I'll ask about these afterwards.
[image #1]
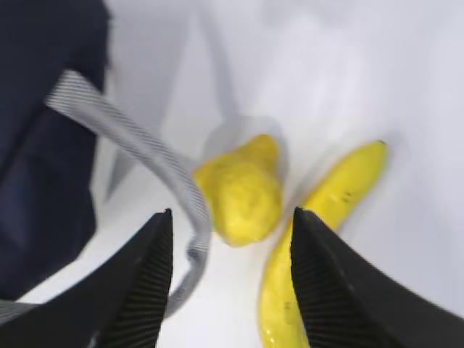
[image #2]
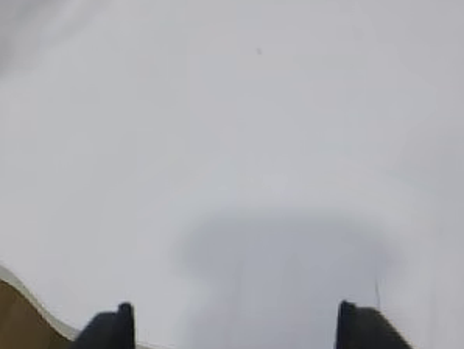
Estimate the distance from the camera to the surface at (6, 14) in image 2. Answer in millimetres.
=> 470 mm
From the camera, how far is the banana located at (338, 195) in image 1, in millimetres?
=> 272 mm
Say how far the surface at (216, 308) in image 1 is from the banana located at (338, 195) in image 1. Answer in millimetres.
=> 145 mm
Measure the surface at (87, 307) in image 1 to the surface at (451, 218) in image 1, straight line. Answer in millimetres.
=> 278 mm
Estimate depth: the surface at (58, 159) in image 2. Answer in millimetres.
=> 400 mm
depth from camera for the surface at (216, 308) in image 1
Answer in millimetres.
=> 312 mm
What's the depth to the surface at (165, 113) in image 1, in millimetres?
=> 353 mm
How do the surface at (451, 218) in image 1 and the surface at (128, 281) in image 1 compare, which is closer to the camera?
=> the surface at (128, 281) in image 1
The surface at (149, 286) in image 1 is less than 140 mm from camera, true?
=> yes
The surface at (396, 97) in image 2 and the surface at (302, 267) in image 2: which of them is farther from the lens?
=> the surface at (396, 97) in image 2
